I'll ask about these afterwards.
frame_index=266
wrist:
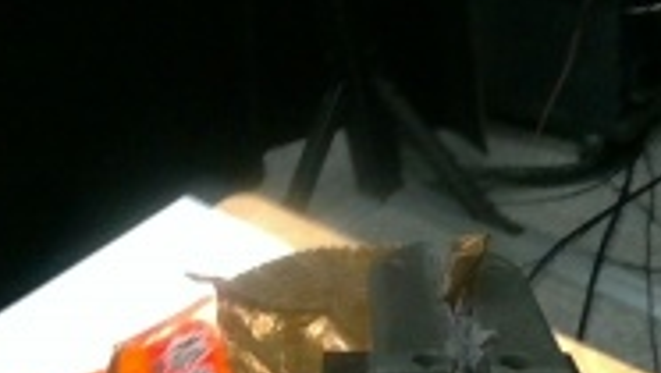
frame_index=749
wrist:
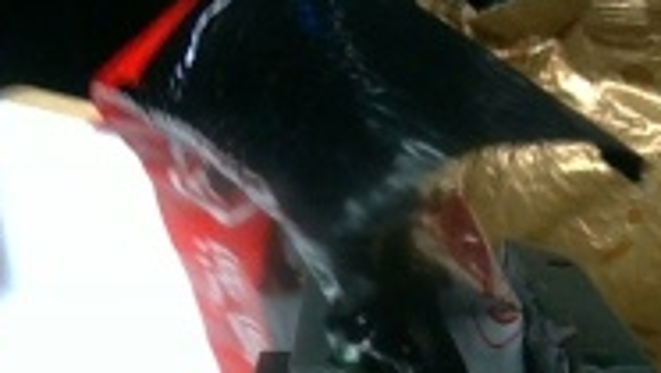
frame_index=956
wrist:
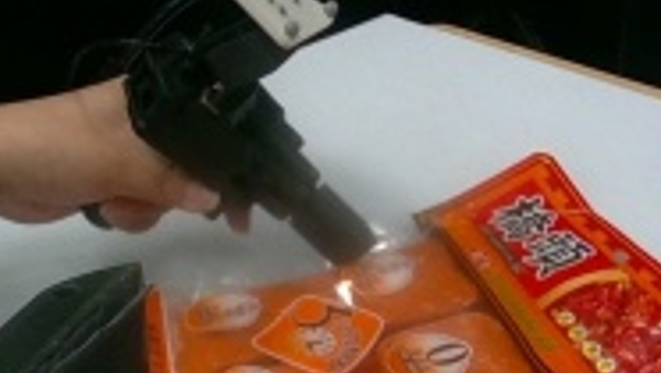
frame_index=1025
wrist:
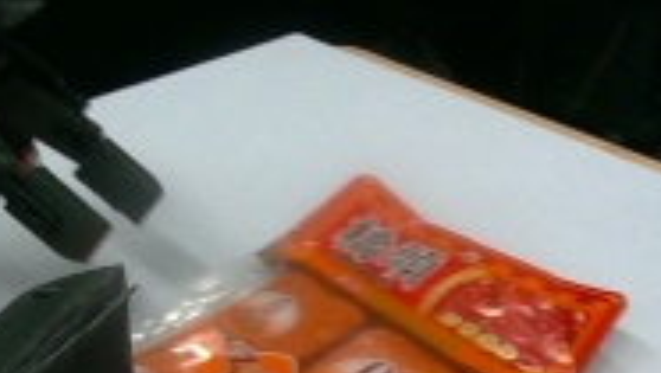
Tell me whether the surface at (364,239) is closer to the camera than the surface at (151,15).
yes
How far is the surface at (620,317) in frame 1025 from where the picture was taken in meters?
about 0.39 m
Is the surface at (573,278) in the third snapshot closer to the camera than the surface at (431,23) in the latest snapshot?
yes
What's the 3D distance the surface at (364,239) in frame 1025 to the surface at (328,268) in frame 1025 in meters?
about 0.04 m
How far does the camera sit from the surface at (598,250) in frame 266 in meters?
about 1.48 m
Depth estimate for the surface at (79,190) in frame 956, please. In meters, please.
about 0.38 m
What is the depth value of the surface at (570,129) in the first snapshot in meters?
about 1.64 m
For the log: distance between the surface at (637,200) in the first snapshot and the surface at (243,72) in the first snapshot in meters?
about 0.85 m
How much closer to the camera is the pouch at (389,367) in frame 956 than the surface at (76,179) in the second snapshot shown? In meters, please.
0.21 m
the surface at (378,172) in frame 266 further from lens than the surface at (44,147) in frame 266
yes
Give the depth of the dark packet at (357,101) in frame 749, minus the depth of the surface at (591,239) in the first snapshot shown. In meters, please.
-1.44 m
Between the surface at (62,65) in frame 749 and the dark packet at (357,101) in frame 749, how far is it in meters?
about 1.61 m
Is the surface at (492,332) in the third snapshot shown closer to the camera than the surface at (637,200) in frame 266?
yes
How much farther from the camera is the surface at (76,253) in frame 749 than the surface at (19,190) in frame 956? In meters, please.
0.08 m
